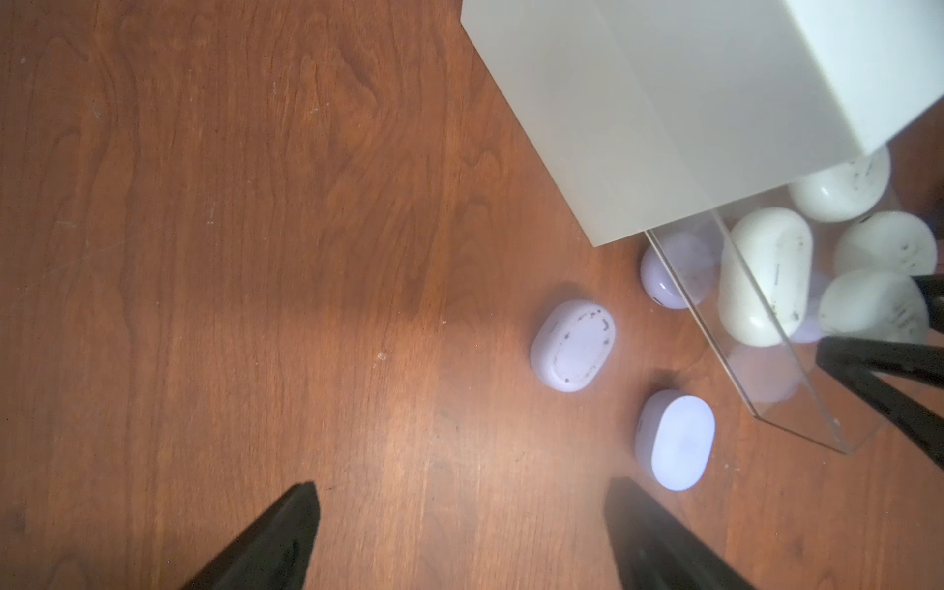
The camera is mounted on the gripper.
Input: What's the actual width across the lavender oval case at column 572, row 347, in meters? No need to be exact.
Output: 0.04m.
Input: What's the depth of the lavender oval case at column 572, row 347 in this frame, in meters? No need to be exact.
Output: 0.20m.
